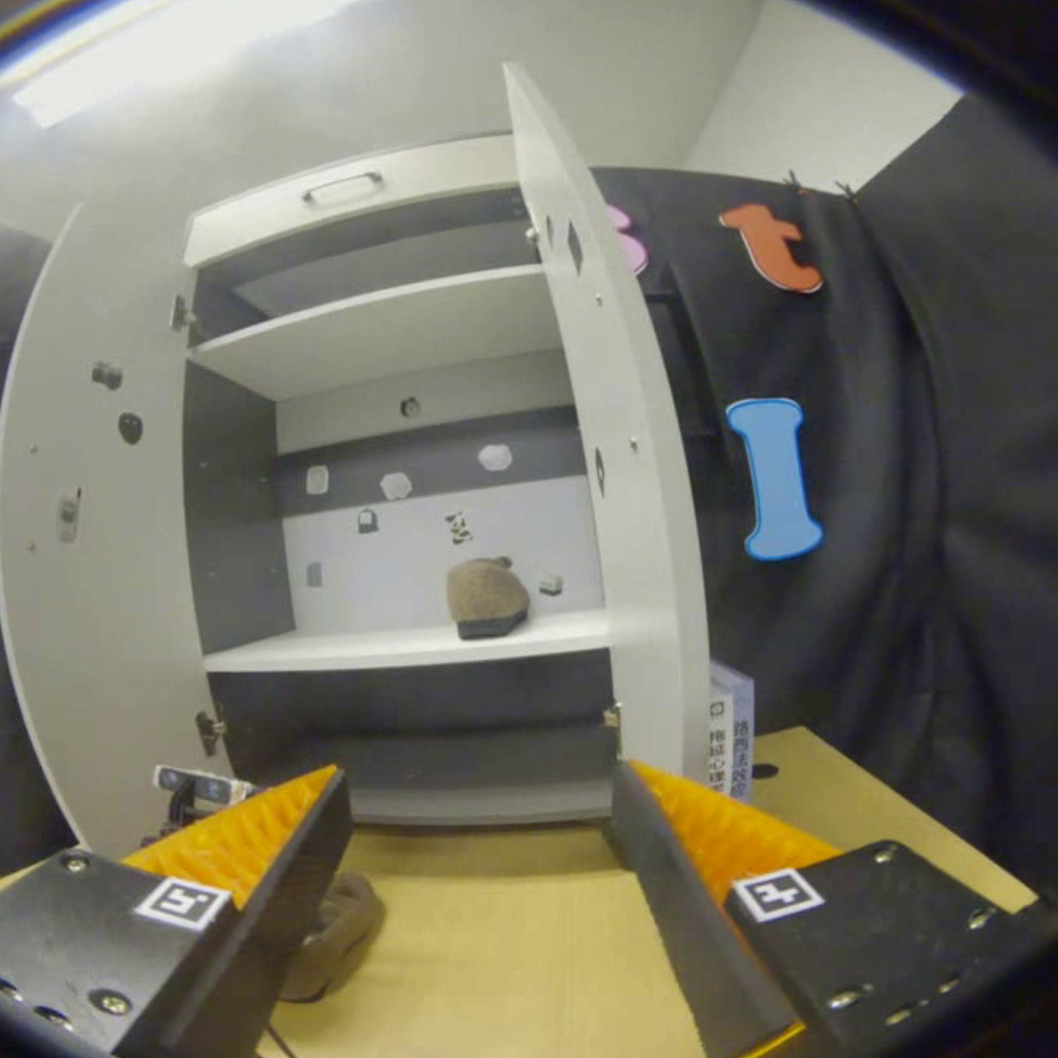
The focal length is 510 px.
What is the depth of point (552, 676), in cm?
74.1
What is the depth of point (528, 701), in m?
0.745
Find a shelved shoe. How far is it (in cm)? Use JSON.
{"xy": [488, 598], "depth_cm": 53.8}
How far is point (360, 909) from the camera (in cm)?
43.4
